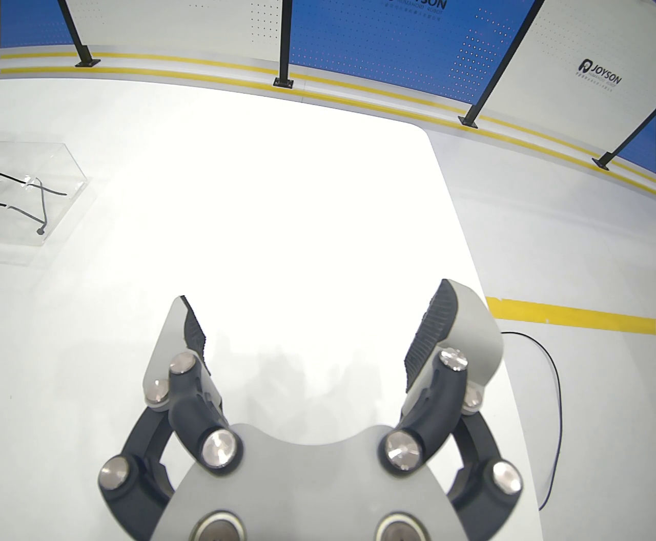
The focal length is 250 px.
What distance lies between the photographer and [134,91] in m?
0.365

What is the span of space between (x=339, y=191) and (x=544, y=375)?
1.301 meters

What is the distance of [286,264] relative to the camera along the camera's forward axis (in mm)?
232

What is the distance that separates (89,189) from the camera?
0.824 ft

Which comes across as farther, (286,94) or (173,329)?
(286,94)

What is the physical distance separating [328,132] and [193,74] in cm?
196.3

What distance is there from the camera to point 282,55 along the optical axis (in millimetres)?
1630

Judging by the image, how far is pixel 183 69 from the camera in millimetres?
1667

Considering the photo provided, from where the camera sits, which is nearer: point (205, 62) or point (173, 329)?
point (173, 329)

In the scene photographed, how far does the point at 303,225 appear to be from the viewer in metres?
0.260

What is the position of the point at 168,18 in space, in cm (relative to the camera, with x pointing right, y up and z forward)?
(-93.9, 164.6, 145.0)

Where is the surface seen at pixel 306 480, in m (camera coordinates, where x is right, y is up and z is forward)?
(-0.002, -0.045, 0.054)

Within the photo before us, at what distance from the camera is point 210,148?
30.9 cm

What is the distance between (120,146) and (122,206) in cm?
10.9

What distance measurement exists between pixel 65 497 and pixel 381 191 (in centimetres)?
36.6

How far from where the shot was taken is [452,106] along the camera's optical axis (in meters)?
1.980

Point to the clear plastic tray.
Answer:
(72, 171)

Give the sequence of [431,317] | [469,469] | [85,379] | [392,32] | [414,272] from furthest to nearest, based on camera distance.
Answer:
[392,32] → [414,272] → [85,379] → [431,317] → [469,469]
